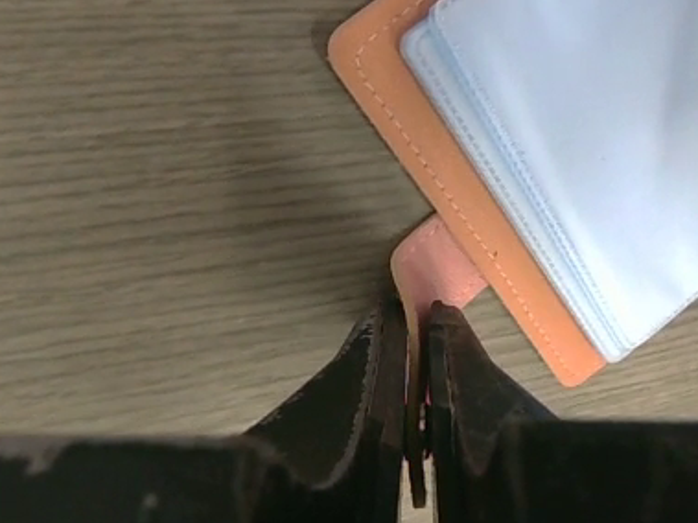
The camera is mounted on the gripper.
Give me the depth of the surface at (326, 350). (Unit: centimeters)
15.3 cm.
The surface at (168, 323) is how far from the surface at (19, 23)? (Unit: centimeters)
5.8 cm.
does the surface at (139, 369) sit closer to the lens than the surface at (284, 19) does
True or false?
False.
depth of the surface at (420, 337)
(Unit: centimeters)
14.6 cm.
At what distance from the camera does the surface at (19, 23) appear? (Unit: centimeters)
11.1 cm.
